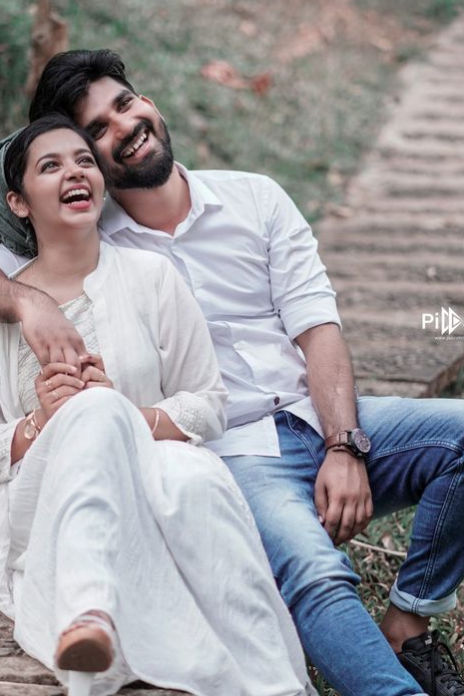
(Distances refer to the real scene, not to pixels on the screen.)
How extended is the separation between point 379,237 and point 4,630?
3370mm

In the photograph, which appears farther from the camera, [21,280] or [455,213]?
[455,213]

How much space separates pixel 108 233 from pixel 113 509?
0.92 m

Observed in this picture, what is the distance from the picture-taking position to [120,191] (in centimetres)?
301

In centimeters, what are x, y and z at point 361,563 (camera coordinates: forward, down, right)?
(329, 59, 35)

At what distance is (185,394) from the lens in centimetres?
268

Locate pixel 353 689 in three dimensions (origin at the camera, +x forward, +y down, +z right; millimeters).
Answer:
(2438, 686, 244)

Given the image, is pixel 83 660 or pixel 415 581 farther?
pixel 415 581

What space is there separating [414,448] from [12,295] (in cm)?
98

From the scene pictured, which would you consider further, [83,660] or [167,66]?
[167,66]

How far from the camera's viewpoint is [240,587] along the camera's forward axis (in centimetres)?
239

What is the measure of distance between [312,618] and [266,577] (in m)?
0.16

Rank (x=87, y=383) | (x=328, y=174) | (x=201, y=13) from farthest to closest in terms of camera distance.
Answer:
(x=201, y=13) → (x=328, y=174) → (x=87, y=383)

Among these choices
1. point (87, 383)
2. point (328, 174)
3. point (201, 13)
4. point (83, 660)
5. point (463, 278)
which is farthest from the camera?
point (201, 13)

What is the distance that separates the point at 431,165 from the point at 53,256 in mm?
3912

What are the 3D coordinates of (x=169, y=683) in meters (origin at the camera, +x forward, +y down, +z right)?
(2.33, 0.65, -0.12)

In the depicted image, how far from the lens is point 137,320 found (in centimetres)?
270

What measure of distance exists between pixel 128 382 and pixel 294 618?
623 mm

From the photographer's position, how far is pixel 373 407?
294 cm

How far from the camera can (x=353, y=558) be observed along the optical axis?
3.33 metres

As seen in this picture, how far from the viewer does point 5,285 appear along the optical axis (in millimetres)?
2692

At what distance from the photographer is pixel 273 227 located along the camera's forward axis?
3.15 m

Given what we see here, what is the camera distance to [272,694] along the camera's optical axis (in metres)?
2.34
